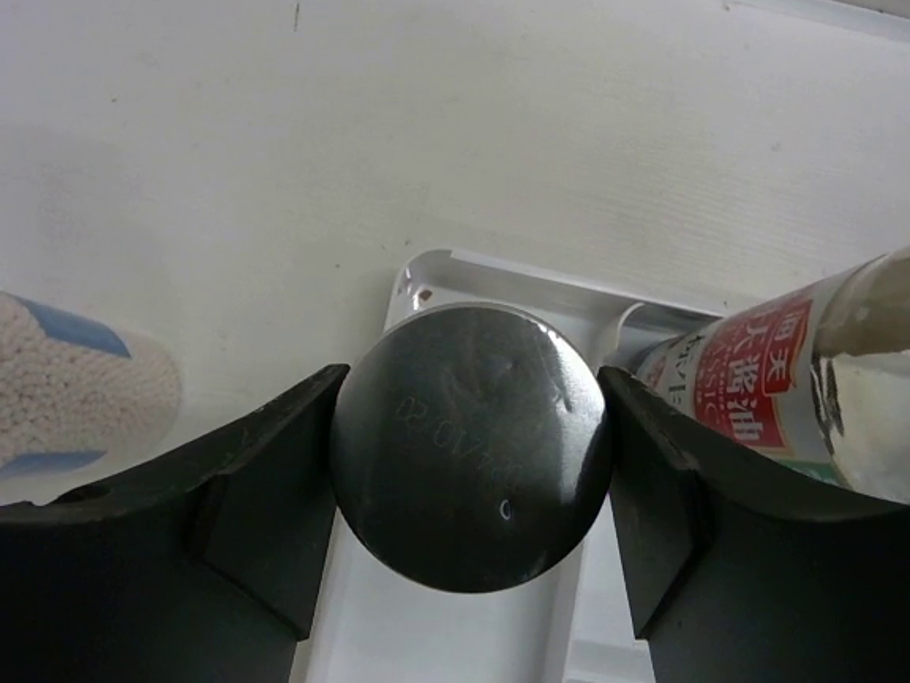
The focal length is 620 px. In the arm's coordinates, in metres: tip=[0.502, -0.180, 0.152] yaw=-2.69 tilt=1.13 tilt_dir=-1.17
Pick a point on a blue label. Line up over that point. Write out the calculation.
Blue label: pixel (79, 331)
Spot straight below the gripper: (474, 381)
Error right in the image ~ -0.129 m
Error up in the image ~ 0.023 m
Image right, in the arm's axes = (cos(yaw), sin(yaw)) = (cos(-2.69), sin(-2.69)) = (-0.900, -0.436)
Image up, in the arm's axes = (-sin(yaw), cos(yaw)) = (0.436, -0.900)
Move = error right * image right + error up * image up = -0.129 * (-0.900, -0.436) + 0.023 * (0.436, -0.900) = (0.126, 0.036) m
Goal = tip + move = (0.502, -0.180) + (0.126, 0.036) = (0.628, -0.144) m
Distance to move = sqrt(0.126**2 + 0.036**2) = 0.131 m
Lined up before moving (within 0.02 m)? 0.131 >= 0.02, so no
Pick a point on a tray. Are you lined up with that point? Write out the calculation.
Tray: pixel (556, 628)
Spot straight below the gripper: (474, 381)
Error right in the image ~ 0.045 m
Error up in the image ~ -0.086 m
Image right, in the arm's axes = (cos(yaw), sin(yaw)) = (cos(-2.69), sin(-2.69)) = (-0.900, -0.436)
Image up, in the arm's axes = (-sin(yaw), cos(yaw)) = (0.436, -0.900)
Move = error right * image right + error up * image up = 0.045 * (-0.900, -0.436) + (-0.086) * (0.436, -0.900) = (-0.078, 0.058) m
Goal = tip + move = (0.502, -0.180) + (-0.078, 0.058) = (0.424, -0.122) m
Distance to move = sqrt((-0.078)**2 + 0.058**2) = 0.097 m
Lined up (within 0.02 m)? 0.097 >= 0.02, so no
